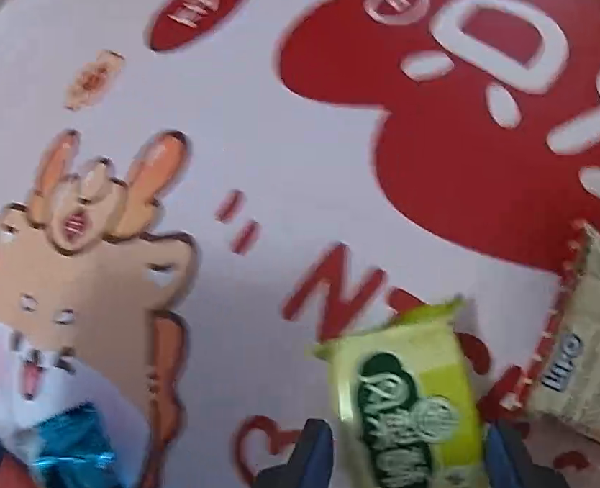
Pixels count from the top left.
How far does the spot at pixel <596, 170> sit from the spot at pixel <383, 365> (centimeters)? A rough figure will do.
Answer:
10
What's the as-the-crow-flies distance from the spot at pixel <231, 358> to the spot at pixel <550, 336> (centimeters)? A rough figure will do.
Answer:
10
What's the depth to the spot at pixel <270, 132> (centimeters)? A rough figure will do.
Answer:
17
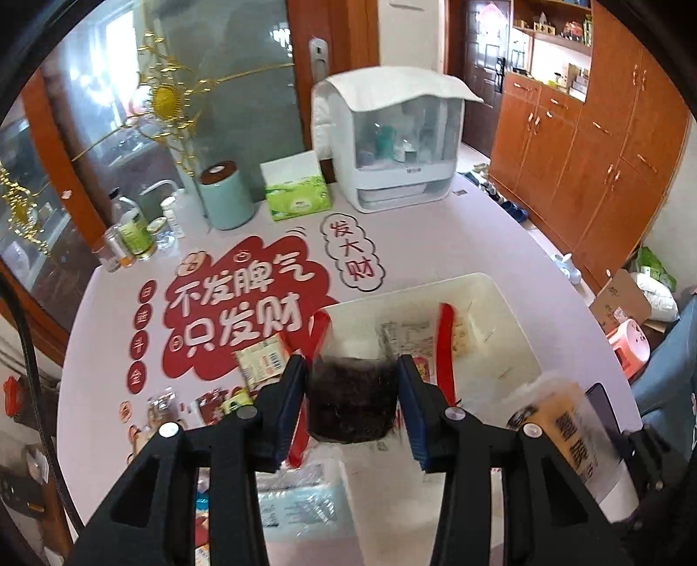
How far does the spot at pixel <205, 389> sit from the spot at pixel <477, 282> (centimeters)? A rough figure will do.
Answer:
41
What's the as-the-crow-flies distance from the spot at pixel <470, 103> to the spot at pixel <288, 184> (centimeters)? A rough figure will do.
Answer:
288
What's the depth to the spot at pixel <205, 389> (centimeters)? A rough figure will do.
Answer:
33
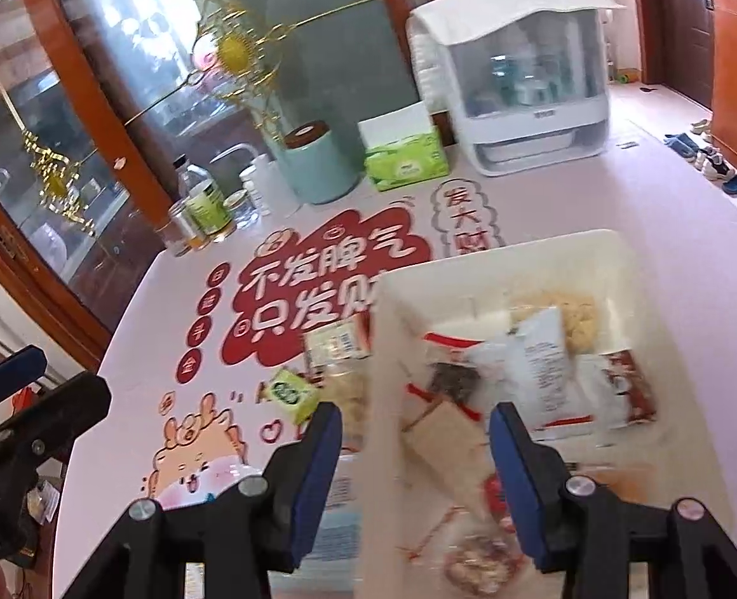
How far does the spot at pixel <506, 437> sit from the spot at pixel <165, 502> (centimeters)? A rough figure will do.
Answer:
46
What's the as-the-crow-flies distance from the spot at pixel <110, 378> to the spot at pixel <226, 479> (centimeters)? A rough figure will do.
Answer:
41
What's the depth to the spot at pixel <598, 40> (centimeters)? A rough figure will do.
Answer:
39
